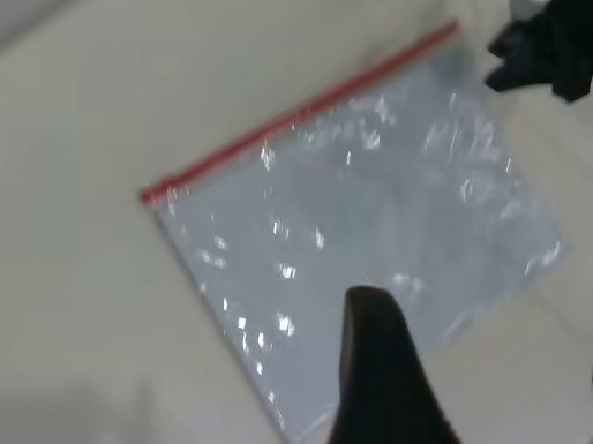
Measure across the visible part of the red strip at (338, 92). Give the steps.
Physical size ≈ 32.5 cm
Edges: (141, 200), (458, 28)
Apparent size = √((458 - 141)² + (200 - 28)²) = 361 px
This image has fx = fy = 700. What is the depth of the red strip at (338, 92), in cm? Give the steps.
Distance = focal length × physical size / apparent size = 700 × 32.5 / 361 = 63.0 cm
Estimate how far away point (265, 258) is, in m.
0.60
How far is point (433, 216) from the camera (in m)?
0.61
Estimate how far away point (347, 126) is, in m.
0.63
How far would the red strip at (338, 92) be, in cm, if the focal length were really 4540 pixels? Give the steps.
Distance = focal length × physical size / apparent size = 4540 × 32.5 / 361 = 408.7 cm
